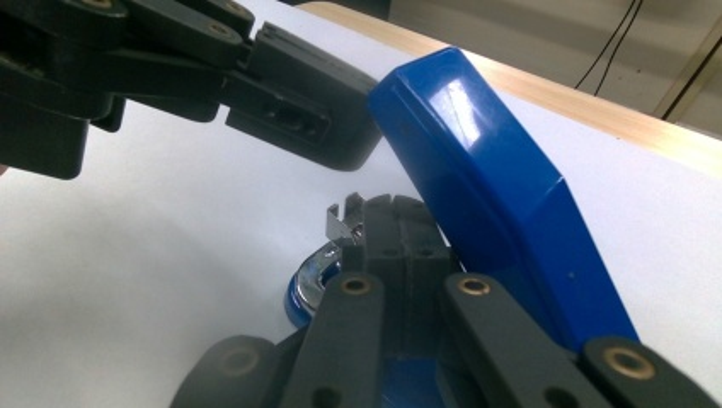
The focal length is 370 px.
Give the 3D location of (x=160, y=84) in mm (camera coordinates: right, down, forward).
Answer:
(-39, -23, 72)

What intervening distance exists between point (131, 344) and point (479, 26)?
56.38 inches

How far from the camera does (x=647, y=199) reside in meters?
0.198

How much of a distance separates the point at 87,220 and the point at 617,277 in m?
0.241

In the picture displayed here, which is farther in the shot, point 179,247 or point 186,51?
point 179,247

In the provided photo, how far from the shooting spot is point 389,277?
7.2 centimetres

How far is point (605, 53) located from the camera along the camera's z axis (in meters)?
1.106

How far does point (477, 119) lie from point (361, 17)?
421 millimetres

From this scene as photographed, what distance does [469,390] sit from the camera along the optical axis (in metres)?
0.061

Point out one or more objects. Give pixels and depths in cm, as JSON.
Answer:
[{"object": "blue stapler", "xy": [486, 196], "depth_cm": 6.9}]

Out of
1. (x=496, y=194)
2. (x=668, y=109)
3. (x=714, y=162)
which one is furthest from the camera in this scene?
(x=668, y=109)

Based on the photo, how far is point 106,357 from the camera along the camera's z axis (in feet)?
0.417

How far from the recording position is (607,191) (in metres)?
0.202

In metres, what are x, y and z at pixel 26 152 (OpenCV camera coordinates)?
(-0.073, -0.011, 0.080)

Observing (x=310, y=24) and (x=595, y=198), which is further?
(x=310, y=24)

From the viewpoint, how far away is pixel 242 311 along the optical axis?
0.464 ft

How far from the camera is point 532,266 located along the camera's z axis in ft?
0.227

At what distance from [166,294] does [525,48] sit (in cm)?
137.8
